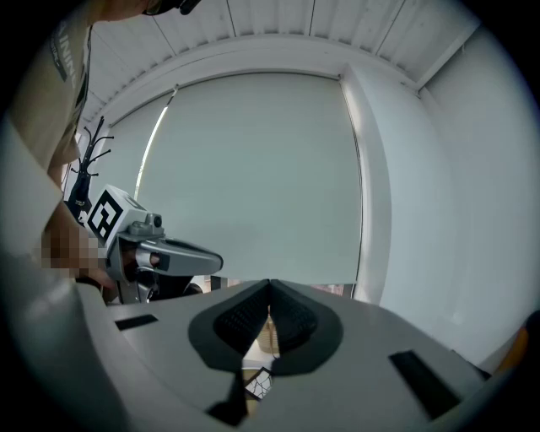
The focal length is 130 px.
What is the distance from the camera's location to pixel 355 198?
54.6 centimetres

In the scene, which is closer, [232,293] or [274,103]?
[232,293]

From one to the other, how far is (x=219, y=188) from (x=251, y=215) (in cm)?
19.7

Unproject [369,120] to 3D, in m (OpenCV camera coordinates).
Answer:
(0.474, -0.455, 0.440)

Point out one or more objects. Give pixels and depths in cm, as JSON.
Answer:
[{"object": "blind", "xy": [254, 170], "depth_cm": 56.6}]

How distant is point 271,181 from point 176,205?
49.4 cm

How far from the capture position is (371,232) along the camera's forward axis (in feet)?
1.584

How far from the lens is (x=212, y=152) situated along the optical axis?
22.78 inches

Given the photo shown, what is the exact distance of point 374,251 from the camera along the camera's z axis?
45.2 cm

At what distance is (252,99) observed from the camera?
23.59 inches

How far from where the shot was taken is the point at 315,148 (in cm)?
56.7

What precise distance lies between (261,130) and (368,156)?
0.548 metres

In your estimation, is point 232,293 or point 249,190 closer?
point 232,293

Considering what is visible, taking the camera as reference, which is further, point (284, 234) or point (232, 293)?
point (284, 234)

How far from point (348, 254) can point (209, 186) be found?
729mm

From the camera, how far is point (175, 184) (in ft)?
1.877

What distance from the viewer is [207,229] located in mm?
552

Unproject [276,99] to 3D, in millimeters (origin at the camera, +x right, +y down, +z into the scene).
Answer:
(30, -675, 596)
